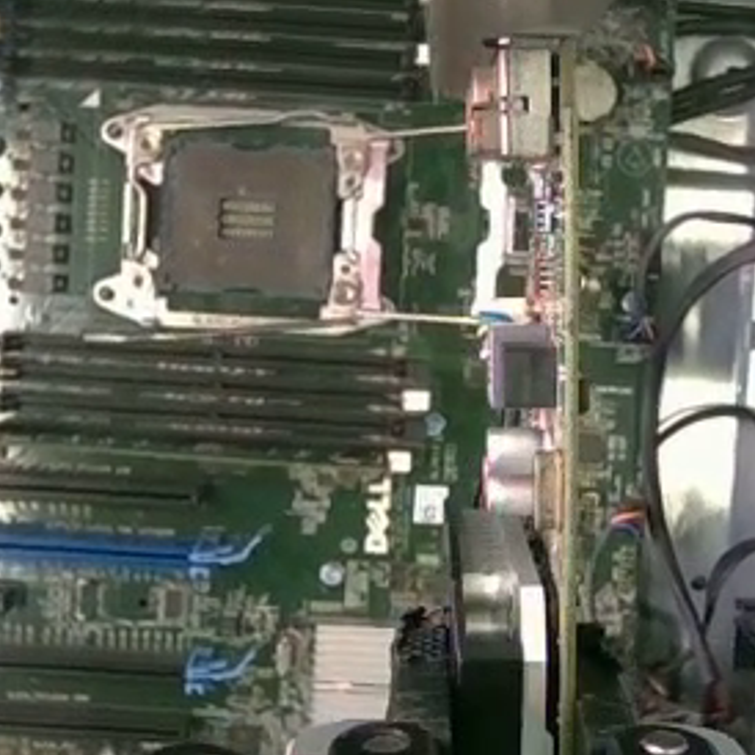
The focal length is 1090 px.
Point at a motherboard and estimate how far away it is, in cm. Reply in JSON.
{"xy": [152, 318], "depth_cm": 37.1}
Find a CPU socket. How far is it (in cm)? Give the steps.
Pixel: (252, 208)
Edge pixels: (126, 214), (373, 226)
Span in the image = sqrt((373 - 126)**2 + (226 - 214)**2) = 247 px
Real span ~ 8.5 cm
Depth = focal length * real span / span in the image = 1090 * 8.5 / 247 = 37.5 cm
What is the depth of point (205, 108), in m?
0.37
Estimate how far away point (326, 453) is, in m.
0.38
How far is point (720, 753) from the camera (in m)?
0.11
